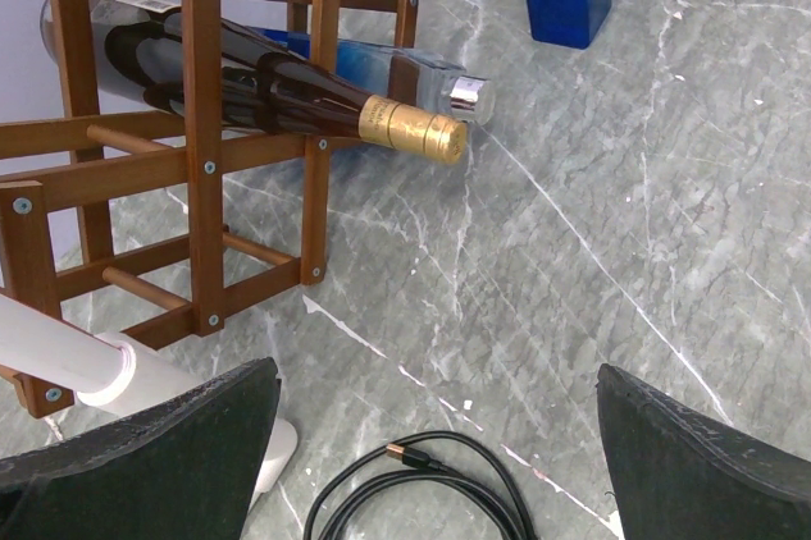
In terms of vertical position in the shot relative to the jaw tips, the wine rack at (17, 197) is further up.
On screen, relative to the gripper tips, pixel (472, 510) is lower.
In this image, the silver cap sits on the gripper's right.
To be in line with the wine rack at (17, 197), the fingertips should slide 196 mm left.
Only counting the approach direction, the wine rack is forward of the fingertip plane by 115 mm.
